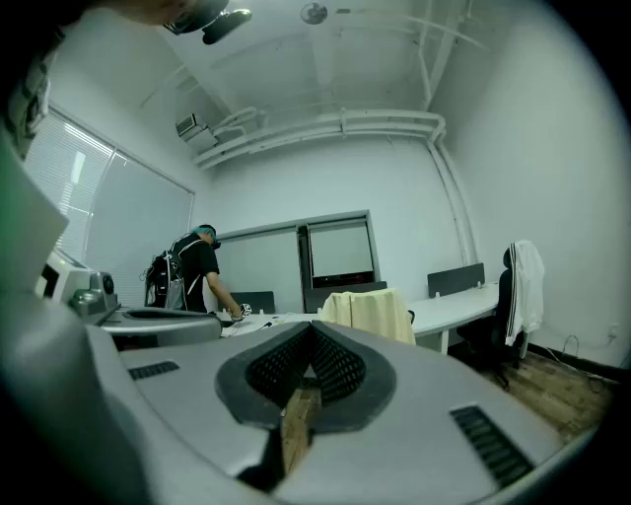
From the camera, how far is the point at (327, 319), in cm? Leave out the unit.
64.1

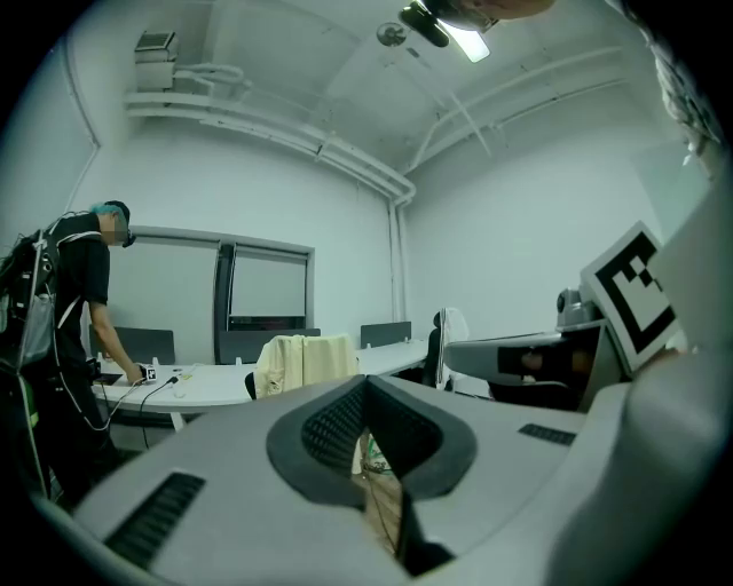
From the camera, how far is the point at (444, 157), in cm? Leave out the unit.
198.1

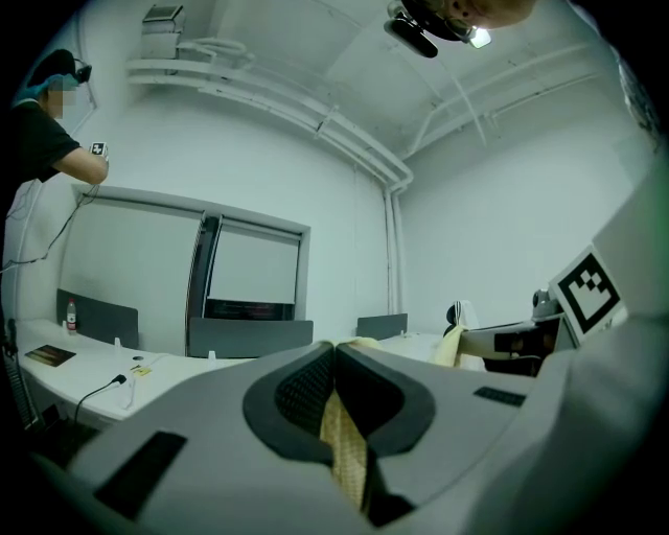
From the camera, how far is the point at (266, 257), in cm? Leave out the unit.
124.4

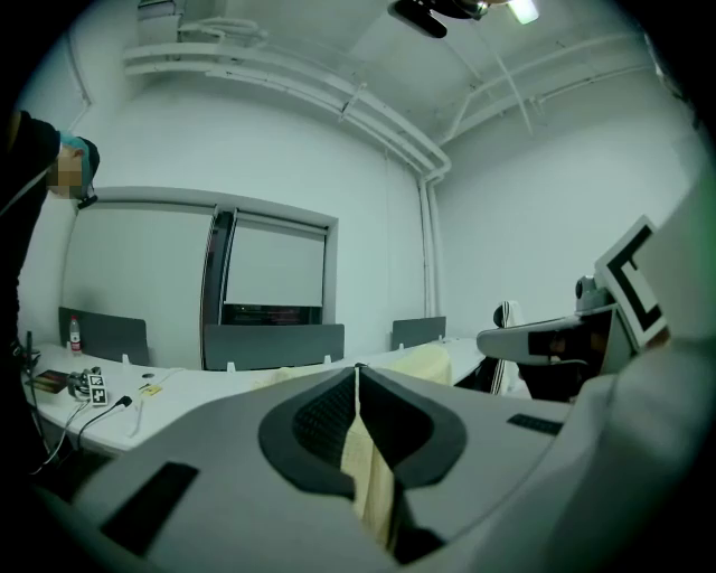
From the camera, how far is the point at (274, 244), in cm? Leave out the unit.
111.7

